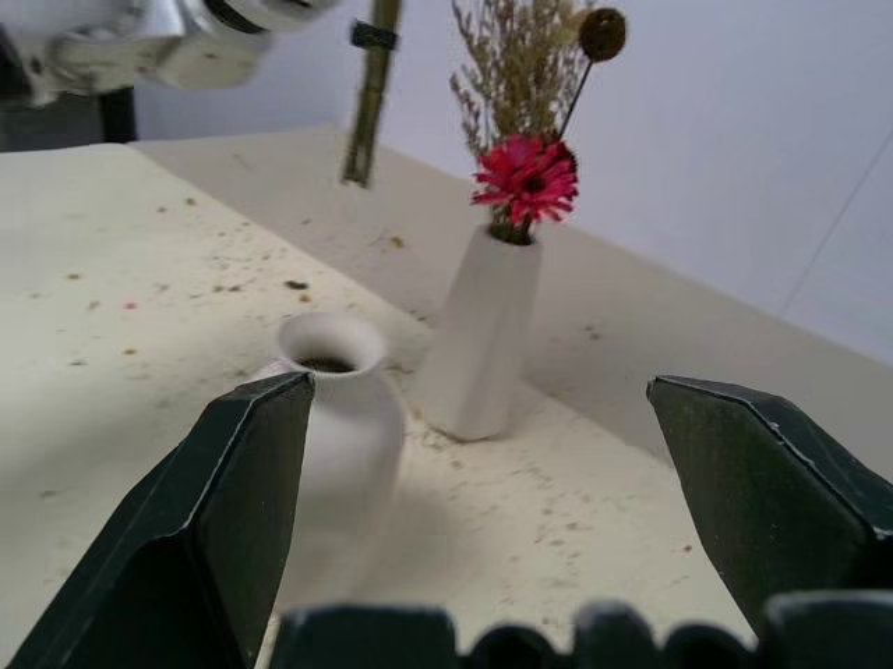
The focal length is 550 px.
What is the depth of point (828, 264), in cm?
63.4
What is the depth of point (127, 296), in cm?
45.4
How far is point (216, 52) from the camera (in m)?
0.261
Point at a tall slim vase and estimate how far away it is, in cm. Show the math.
Location: (469, 372)
Opposite edges: (438, 324), (523, 345)
Size in the image = √((523 − 438)² + (345 − 324)²) = 88 px
Actual size ≈ 5.9 cm
Depth = focal length × actual size / size in the image = 550 × 5.9 / 88 = 36.9 cm
